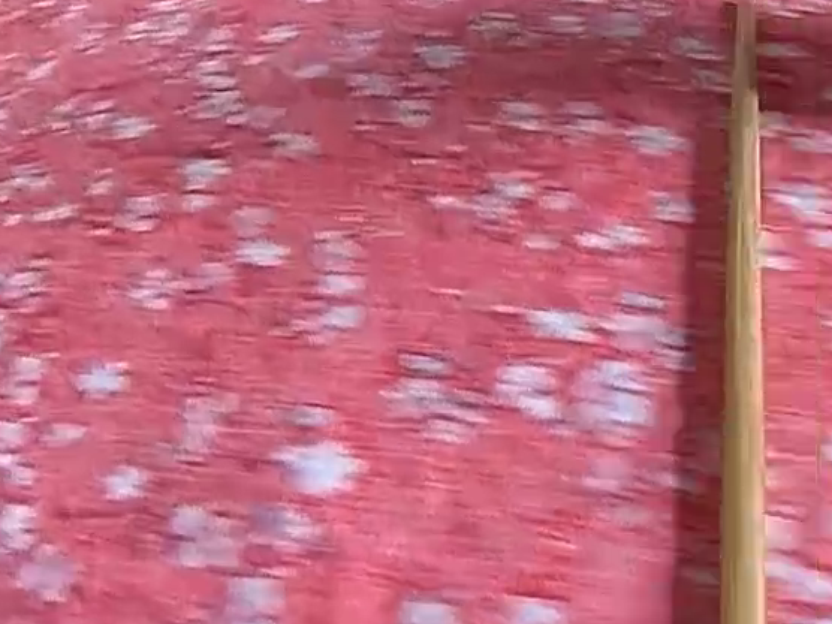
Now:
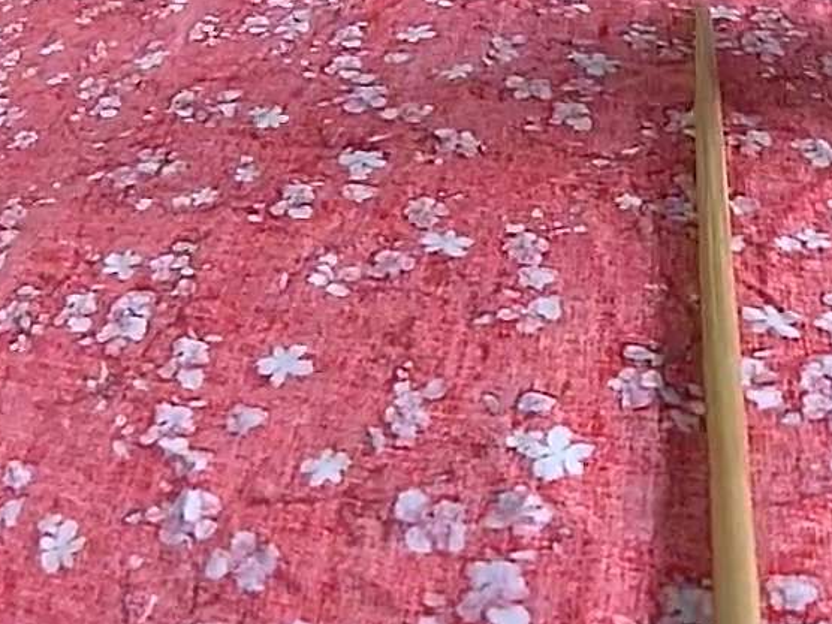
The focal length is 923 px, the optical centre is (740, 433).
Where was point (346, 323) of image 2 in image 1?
[160, 339]
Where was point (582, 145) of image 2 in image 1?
[407, 143]
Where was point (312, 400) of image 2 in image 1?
[120, 415]
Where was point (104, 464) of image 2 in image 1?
out of view
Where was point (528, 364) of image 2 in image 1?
[314, 376]
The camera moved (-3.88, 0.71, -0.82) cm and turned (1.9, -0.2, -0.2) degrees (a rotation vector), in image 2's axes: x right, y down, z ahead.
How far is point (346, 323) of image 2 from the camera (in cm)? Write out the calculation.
Same point in image 1: (160, 339)
Lens distortion: too large to triangulate
Estimated depth ≈ 16.6 cm
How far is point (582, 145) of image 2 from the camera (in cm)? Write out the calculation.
Same point in image 1: (407, 143)
Lens distortion: too large to triangulate
Estimated depth ≈ 20.9 cm
